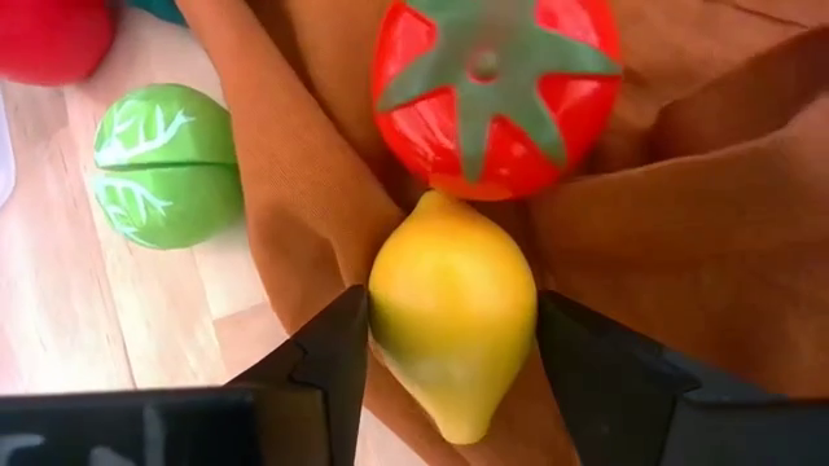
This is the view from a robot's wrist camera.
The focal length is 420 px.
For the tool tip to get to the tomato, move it 4 mm to the right, 54 mm up and 16 mm back.
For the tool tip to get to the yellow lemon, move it 2 mm to the left, 11 mm up and 18 mm back.
